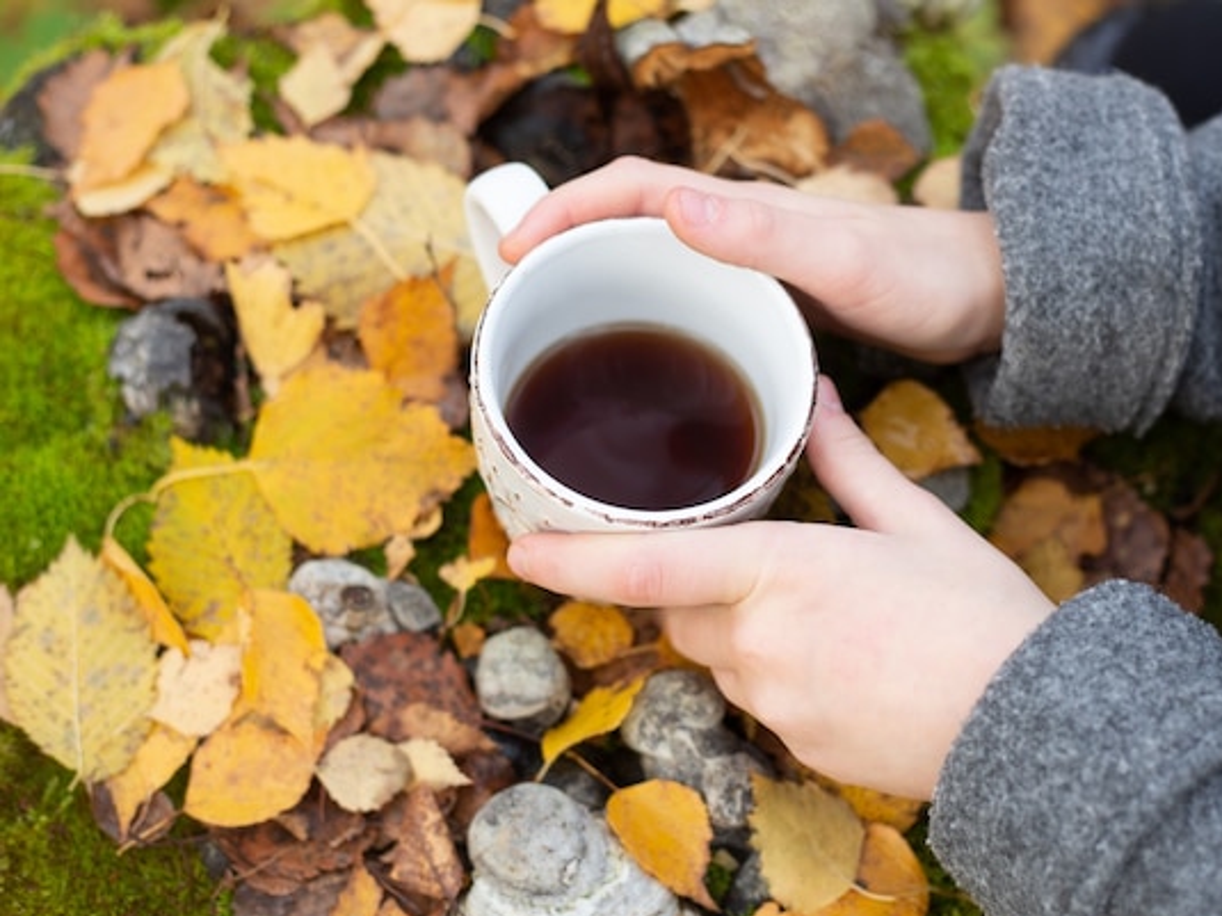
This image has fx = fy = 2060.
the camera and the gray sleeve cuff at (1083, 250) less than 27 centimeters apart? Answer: Nope.
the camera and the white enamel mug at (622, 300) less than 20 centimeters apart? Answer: Nope.
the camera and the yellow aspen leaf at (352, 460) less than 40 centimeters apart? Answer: Nope.
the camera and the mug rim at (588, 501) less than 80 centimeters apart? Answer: Yep.
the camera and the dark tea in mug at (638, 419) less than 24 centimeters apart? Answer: Nope.
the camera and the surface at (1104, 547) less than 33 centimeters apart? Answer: Nope.
